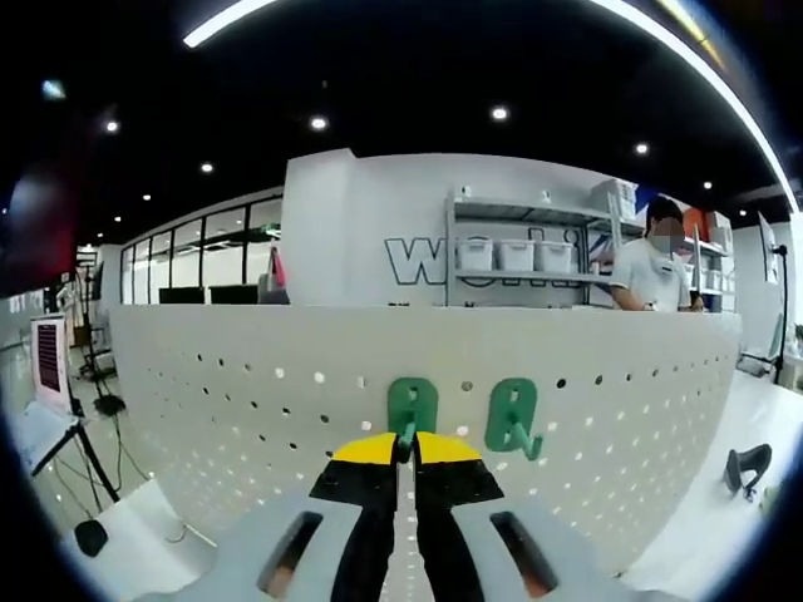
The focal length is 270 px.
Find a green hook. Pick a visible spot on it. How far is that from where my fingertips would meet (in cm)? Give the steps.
Where the fingertips would meet: at (427, 418), depth ≈ 12.8 cm
Green hook: at (410, 408), depth ≈ 12.9 cm
Forward = object depth - fingertip depth = 12.9 - 12.8 = 0.1 cm
Right of the fingertips ≈ -0.9 cm
Down from the fingertips ≈ -0.6 cm
Straight-line distance = √(forward² + right² + down²) = √(0.1² + (-0.9)² + (-0.6)²) = 1.1 cm
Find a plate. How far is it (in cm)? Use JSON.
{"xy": [226, 414], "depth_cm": 14.9}
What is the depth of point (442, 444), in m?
0.098
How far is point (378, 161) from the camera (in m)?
2.489
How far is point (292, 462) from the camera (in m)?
0.144
